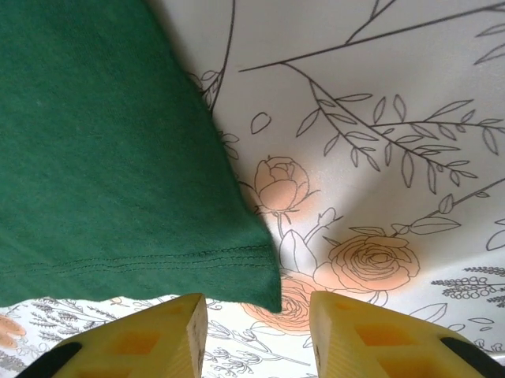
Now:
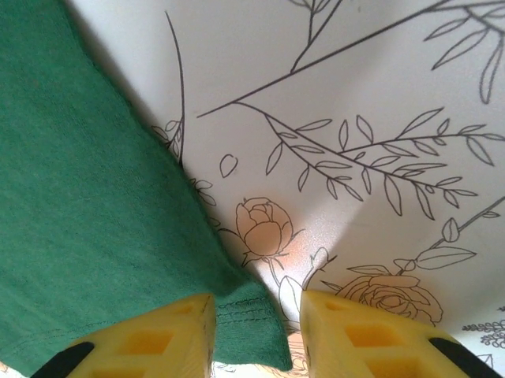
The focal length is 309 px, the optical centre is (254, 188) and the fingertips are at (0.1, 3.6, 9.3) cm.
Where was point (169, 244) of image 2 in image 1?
[182, 189]
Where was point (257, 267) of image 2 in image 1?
[266, 219]
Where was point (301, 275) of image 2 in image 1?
[306, 230]
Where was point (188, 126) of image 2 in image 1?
[227, 79]
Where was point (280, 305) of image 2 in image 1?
[279, 254]
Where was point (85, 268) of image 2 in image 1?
[83, 205]
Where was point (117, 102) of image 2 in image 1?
[156, 39]
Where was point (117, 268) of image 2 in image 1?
[120, 207]
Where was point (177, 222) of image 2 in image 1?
[196, 169]
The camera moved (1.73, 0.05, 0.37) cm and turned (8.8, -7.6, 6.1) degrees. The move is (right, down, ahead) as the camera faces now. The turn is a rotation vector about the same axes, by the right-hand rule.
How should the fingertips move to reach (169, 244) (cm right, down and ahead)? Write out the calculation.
Match in image 1: (182, 189)
Lens distortion: small
With the camera's turn undone = (182, 189) rotated by (-8.8, 7.6, -6.1) degrees = (226, 242)
Shift in x = 226 - 169 = 57 px
Pixels from centre = 226 - 254 = -28 px
Depth = (focal length * move right - pixels from centre * move ahead) / shift = (309 * 1.73 - (-28) * 0.37) / 57 = (534.57 - (-10.36)) / 57 = 544.93 / 57 = 9.6 cm
Right of the camera = (x - centre x) * depth / focal length = (169 - 254) * 9.6 / 309 = -2.6 cm
Down from the camera = (y - centre y) * depth / focal length = (244 - 188) * 9.6 / 309 = 1.7 cm
Offset = (right, down, depth) - fingertips = (-2.6, 1.7, 9.6) - (0.1, 3.6, 9.3) = (-2.7, -1.9, 0.3) cm
Would the fingertips close on that exact spot? maybe
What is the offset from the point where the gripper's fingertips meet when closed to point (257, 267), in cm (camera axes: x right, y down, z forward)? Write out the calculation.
Match in image 1: (266, 219)
Lens distortion: small
With the camera's turn undone = (266, 219) rotated by (-8.8, 7.6, -6.1) degrees = (314, 265)
Shift in x = 314 - 257 = 57 px
Pixels from centre = 314 - 254 = 60 px
Depth = (focal length * move right - pixels from centre * move ahead) / shift = (309 * 1.73 - 60 * 0.37) / 57 = (534.57 - 22.2) / 57 = 512.37 / 57 = 9.0 cm
Right of the camera = (x - centre x) * depth / focal length = (257 - 254) * 9.0 / 309 = 0.1 cm
Down from the camera = (y - centre y) * depth / focal length = (267 - 188) * 9.0 / 309 = 2.3 cm
Offset = (right, down, depth) - fingertips = (0.1, 2.3, 9.0) - (0.1, 3.6, 9.3) = (0.0, -1.3, -0.3) cm
Would the fingertips close on that exact spot? maybe
